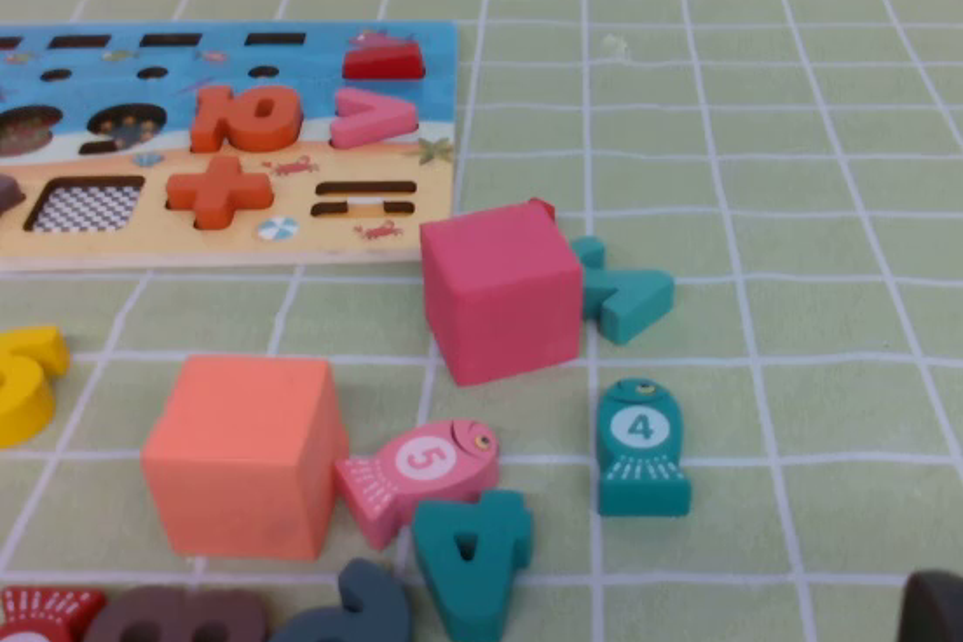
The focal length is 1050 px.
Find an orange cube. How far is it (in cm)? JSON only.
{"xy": [241, 449], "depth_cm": 23.8}
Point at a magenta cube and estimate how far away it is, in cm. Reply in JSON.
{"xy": [501, 271], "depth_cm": 28.8}
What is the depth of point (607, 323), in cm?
32.1
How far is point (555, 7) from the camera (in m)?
0.514
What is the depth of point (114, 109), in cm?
42.0
